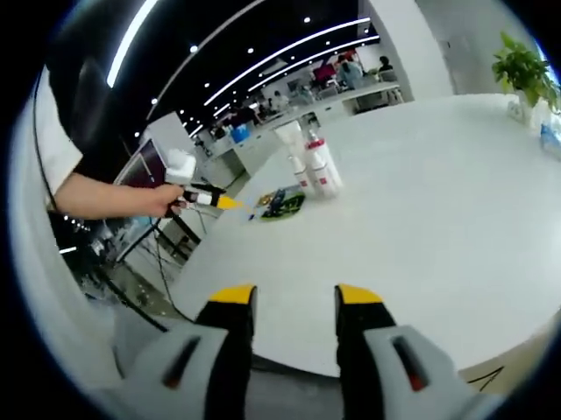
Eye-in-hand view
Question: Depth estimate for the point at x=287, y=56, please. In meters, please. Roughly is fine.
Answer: 4.2 m

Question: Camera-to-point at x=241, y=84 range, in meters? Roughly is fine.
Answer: 4.7 m

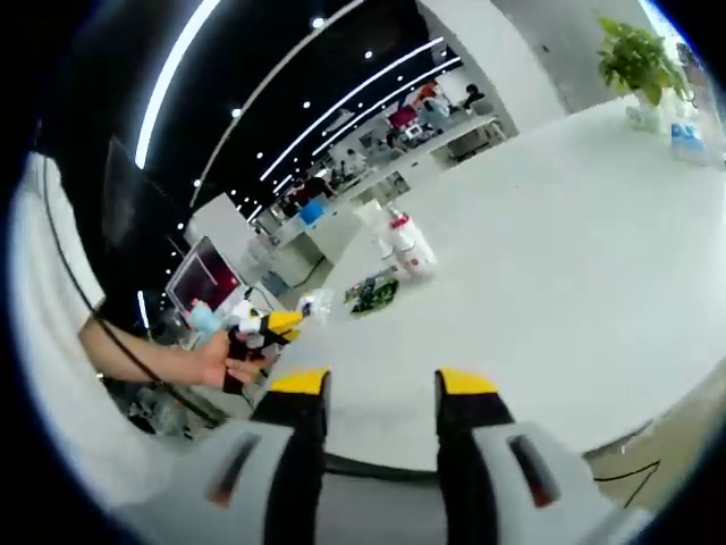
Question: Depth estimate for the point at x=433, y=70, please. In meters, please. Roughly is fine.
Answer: 3.9 m

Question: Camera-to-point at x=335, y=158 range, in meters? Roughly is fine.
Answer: 5.3 m

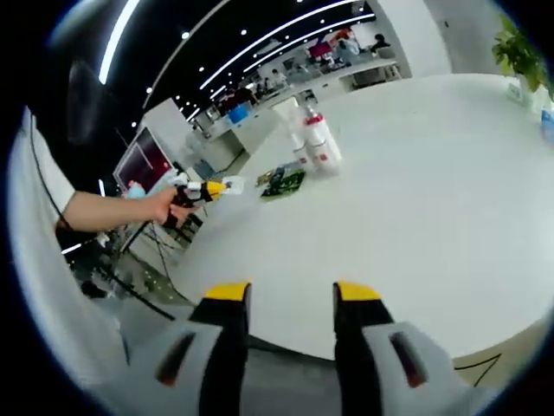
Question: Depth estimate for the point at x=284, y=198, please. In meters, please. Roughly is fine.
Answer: 0.4 m

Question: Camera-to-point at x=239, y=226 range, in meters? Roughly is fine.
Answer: 0.4 m

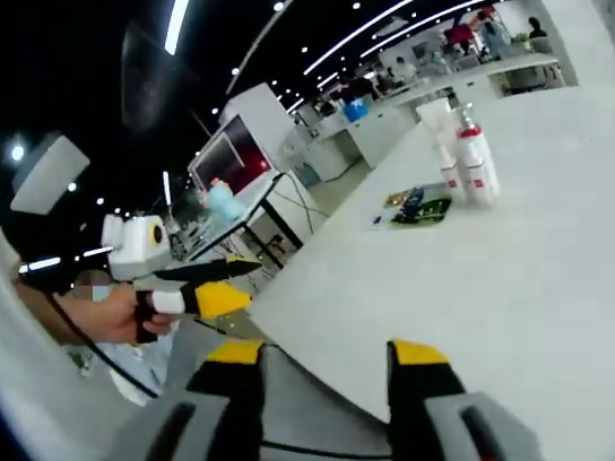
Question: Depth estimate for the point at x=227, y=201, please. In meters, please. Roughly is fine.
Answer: 0.5 m

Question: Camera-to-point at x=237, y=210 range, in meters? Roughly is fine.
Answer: 0.6 m

